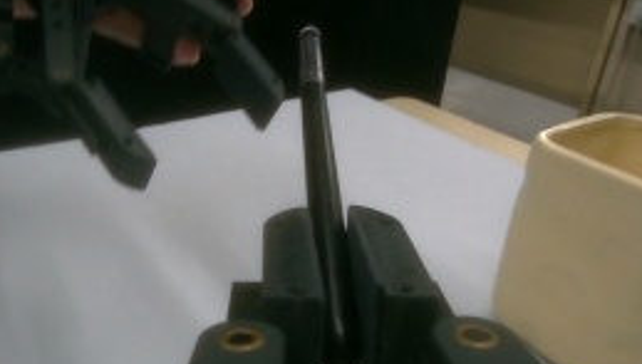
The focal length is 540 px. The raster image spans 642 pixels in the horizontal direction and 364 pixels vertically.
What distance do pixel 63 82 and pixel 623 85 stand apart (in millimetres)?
1470

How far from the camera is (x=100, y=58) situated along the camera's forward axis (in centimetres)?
74.1

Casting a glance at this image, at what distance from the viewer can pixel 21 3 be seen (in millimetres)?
208

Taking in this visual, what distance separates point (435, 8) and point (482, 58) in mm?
520

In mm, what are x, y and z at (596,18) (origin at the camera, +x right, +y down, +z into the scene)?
(659, -391, 1375)

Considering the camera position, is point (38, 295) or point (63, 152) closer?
point (38, 295)

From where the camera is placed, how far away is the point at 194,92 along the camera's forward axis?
33.44 inches

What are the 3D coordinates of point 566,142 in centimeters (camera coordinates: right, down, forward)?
(11.8, -1.9, 27.2)

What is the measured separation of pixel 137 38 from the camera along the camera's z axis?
250 millimetres

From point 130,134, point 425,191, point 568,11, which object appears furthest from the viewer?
point 568,11

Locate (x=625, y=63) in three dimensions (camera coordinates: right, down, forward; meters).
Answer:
(0.729, -0.283, 1.370)

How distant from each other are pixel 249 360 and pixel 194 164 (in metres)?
0.413

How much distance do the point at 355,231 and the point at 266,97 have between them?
15.4cm

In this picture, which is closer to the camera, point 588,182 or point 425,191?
point 588,182

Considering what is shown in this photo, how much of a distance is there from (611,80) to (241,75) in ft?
4.575

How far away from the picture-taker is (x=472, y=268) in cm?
34.9

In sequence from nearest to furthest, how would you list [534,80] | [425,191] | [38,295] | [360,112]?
[38,295] < [425,191] < [360,112] < [534,80]

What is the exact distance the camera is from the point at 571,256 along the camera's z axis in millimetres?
248

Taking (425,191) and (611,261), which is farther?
(425,191)

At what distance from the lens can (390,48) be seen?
109.9 cm

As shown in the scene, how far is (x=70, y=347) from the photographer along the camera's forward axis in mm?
264

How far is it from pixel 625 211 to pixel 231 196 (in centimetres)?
26.9

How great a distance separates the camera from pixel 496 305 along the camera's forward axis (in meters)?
0.292
